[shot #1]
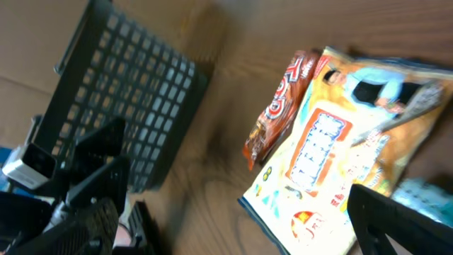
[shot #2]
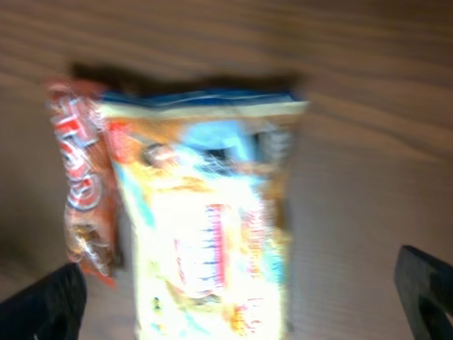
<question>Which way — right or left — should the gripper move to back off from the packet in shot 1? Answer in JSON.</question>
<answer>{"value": "left"}</answer>
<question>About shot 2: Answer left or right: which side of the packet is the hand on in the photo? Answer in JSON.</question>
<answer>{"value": "right"}</answer>
